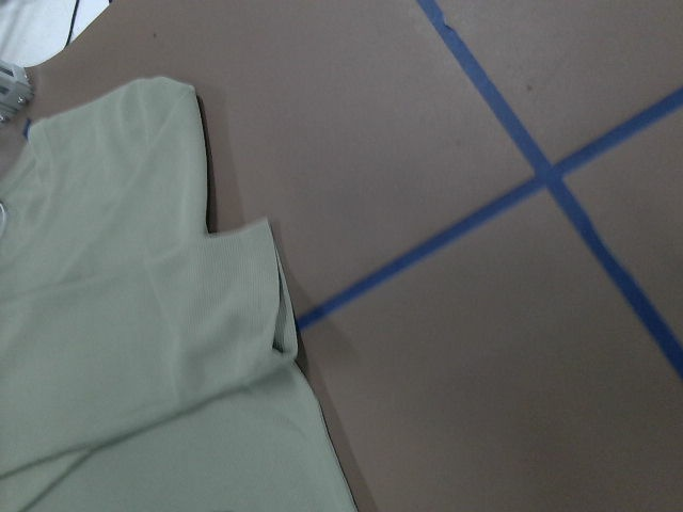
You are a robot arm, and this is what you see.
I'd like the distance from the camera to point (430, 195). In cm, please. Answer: About 33.1cm
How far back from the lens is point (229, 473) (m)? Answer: About 0.356m
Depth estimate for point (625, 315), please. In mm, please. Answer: About 272mm
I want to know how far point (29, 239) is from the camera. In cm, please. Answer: About 49.6cm
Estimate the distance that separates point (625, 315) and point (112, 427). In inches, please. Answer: About 15.1in
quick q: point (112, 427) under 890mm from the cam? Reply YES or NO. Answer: YES
